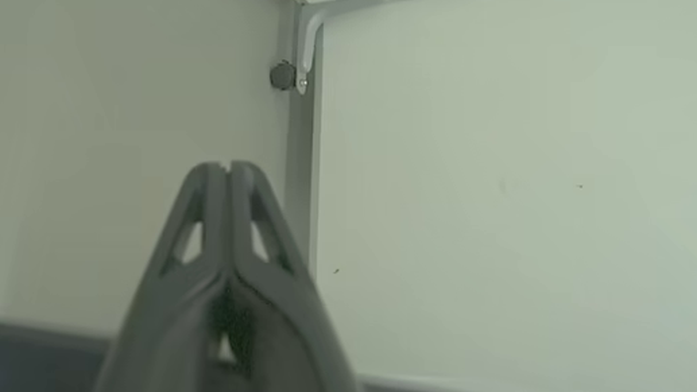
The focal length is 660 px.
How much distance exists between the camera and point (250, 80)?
3.900ft

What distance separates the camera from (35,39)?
0.704 meters

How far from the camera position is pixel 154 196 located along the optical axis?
0.901 m

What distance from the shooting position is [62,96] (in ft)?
2.436

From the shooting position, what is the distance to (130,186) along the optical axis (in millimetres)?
860

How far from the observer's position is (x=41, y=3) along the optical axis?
0.712 m
